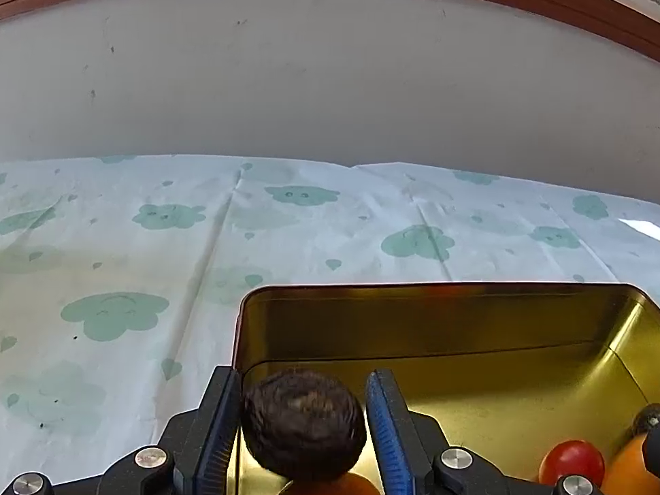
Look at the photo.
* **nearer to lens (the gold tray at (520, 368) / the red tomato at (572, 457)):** The red tomato.
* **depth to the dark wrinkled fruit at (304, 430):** 9.8 cm.
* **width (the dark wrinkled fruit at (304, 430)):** 3.2 cm.
